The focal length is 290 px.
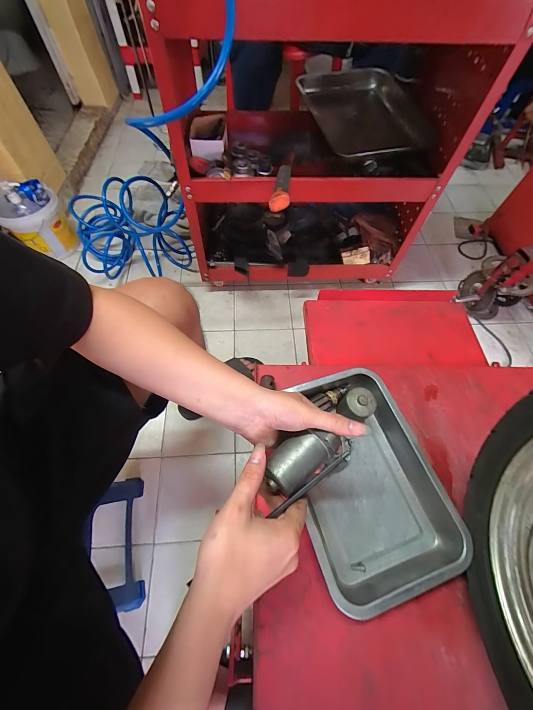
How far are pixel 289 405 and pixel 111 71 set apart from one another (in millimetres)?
2257

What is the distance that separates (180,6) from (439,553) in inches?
35.66

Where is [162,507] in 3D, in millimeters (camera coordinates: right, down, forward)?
(-262, 386, 730)

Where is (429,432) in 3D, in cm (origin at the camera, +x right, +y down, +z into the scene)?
(28.6, 13.6, 50.7)

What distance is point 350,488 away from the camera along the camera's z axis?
463mm

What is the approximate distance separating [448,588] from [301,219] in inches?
42.92

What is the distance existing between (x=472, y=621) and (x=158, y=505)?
2.128 feet

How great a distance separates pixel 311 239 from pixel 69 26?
1.539m

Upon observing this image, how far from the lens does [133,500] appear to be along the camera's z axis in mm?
718

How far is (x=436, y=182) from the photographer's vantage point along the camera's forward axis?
0.720 m

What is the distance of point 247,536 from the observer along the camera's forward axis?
249 millimetres

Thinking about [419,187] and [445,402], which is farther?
[419,187]

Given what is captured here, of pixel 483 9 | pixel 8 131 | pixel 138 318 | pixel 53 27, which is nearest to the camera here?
pixel 138 318

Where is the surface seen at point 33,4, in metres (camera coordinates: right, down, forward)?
(-0.978, -1.474, 1.215)

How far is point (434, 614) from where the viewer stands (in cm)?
39.8

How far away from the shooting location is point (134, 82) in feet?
5.469

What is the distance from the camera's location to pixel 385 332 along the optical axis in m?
0.612

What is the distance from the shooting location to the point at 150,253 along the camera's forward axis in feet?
3.698

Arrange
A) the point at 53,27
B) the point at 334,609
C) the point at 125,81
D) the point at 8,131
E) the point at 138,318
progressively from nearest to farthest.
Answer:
the point at 138,318 < the point at 334,609 < the point at 8,131 < the point at 53,27 < the point at 125,81

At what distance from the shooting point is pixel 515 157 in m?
1.467

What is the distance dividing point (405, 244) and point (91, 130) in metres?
1.643

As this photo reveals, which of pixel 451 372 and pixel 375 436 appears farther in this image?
pixel 451 372

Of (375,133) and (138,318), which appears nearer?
(138,318)
